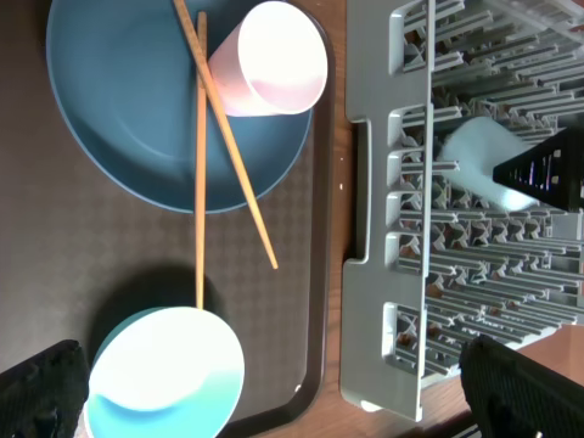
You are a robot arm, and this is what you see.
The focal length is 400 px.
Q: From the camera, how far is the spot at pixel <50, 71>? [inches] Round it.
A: 9in.
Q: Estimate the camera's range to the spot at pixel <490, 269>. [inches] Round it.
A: Looks like 24in.
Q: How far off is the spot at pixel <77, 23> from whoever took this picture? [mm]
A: 255mm.
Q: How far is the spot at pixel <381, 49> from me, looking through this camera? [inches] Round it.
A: It's roughly 15in from the lens.
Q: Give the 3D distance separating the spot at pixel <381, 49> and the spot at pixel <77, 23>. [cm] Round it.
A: Around 27cm, point to point.
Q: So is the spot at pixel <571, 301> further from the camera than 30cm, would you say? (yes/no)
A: yes
